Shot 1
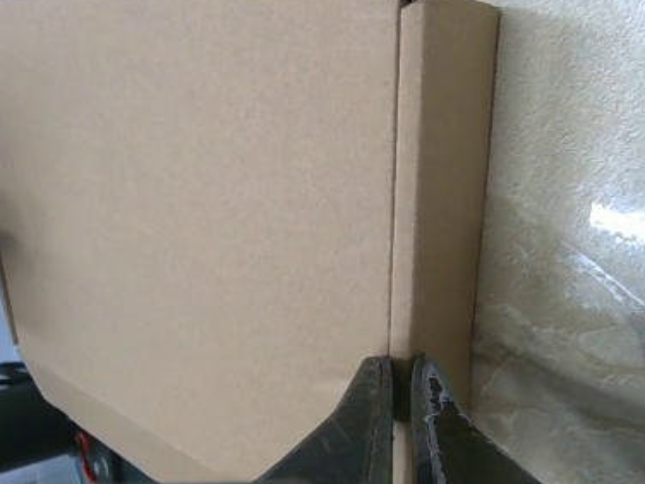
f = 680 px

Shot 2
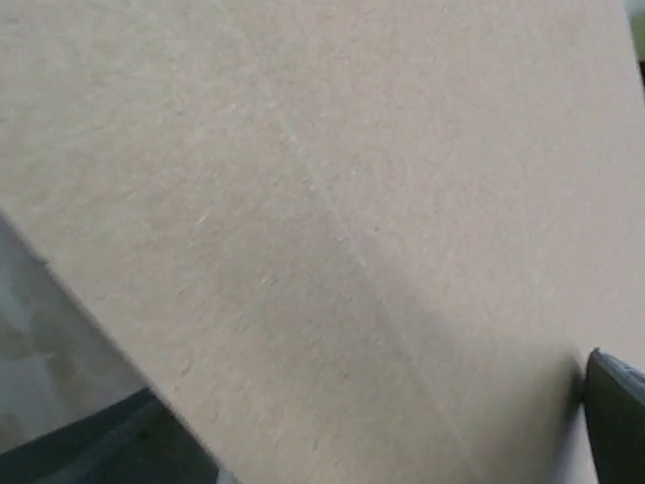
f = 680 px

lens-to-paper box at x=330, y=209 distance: 3 inches
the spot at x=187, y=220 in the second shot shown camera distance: 3 inches
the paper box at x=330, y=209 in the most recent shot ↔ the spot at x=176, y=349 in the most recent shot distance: 1 inch
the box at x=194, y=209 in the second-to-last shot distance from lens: 7 inches
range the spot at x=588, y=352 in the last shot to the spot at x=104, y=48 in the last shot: 5 inches
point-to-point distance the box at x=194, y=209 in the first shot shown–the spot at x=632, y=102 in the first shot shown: 4 inches
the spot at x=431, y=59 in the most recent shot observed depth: 4 inches
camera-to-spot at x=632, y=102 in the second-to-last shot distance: 5 inches
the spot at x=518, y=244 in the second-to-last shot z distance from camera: 6 inches
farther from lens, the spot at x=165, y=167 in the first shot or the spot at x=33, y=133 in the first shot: the spot at x=33, y=133 in the first shot
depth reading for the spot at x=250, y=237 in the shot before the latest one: 7 inches
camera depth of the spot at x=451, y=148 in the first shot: 5 inches
